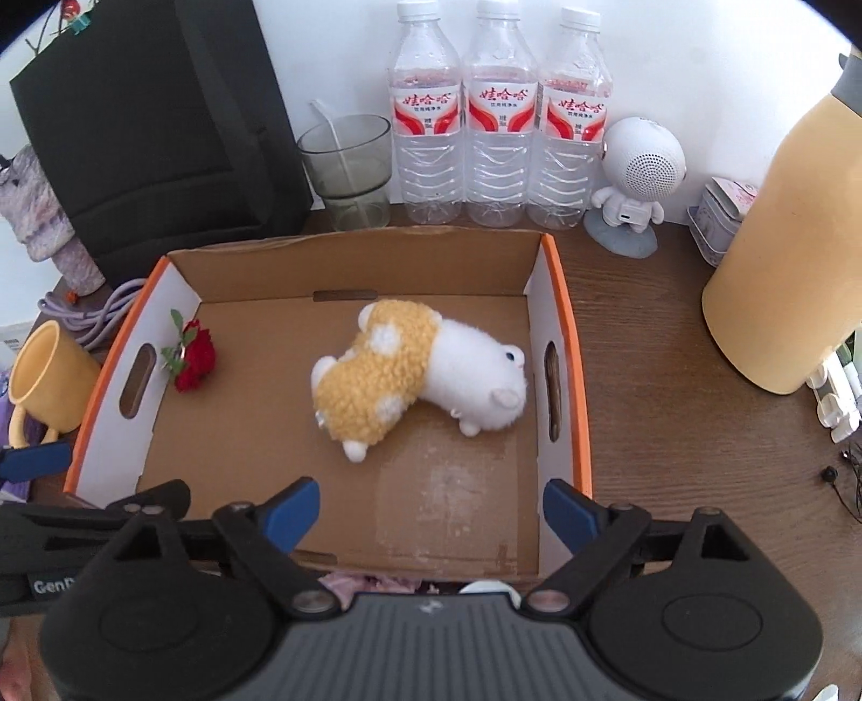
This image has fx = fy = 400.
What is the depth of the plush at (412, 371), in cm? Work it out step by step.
Real size ≈ 13.4 cm
Edges: (312, 394), (518, 347)
Size in the image = √((518 − 312)² + (394 − 347)²) = 211 px
Depth = focal length × real size ÷ size in the image = 400 × 13.4 ÷ 211 = 25.4 cm
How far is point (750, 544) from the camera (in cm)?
6.2
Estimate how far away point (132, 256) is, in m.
0.332
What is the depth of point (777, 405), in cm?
26.3
